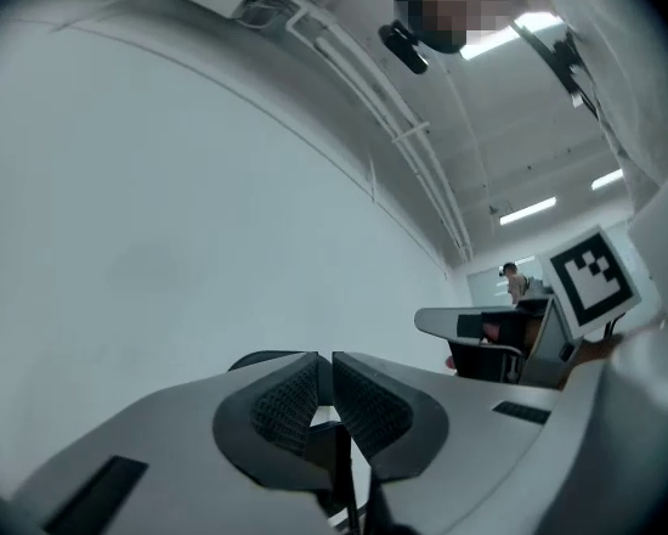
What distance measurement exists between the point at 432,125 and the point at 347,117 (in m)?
1.353

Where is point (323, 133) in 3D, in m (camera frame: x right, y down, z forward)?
(-0.063, -0.959, 1.133)

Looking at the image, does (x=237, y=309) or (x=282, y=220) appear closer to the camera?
(x=237, y=309)

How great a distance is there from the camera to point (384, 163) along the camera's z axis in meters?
1.943

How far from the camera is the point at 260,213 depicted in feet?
2.013

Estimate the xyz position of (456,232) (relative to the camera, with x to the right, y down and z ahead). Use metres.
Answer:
(2.000, -0.559, 2.697)

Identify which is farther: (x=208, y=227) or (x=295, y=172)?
(x=295, y=172)

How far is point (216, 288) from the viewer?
44.7 cm

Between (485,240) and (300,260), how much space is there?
450.3 cm

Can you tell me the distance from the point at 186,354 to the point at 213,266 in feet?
0.794

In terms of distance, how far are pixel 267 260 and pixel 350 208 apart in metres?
0.686

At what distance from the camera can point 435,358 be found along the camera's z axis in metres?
1.611

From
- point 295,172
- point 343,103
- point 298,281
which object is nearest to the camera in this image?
point 298,281

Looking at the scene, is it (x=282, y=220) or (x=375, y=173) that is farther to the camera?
(x=375, y=173)

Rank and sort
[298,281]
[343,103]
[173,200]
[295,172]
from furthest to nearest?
[343,103]
[295,172]
[298,281]
[173,200]

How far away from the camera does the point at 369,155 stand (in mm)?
1663

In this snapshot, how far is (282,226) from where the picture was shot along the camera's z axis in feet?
2.212

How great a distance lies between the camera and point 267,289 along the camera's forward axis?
22.17 inches

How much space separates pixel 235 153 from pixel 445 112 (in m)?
2.751

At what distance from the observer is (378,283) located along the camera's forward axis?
1100mm

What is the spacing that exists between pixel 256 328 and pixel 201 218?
0.369 m

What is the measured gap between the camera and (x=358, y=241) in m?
1.063

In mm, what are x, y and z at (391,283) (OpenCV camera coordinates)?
(399, 113, 1241)
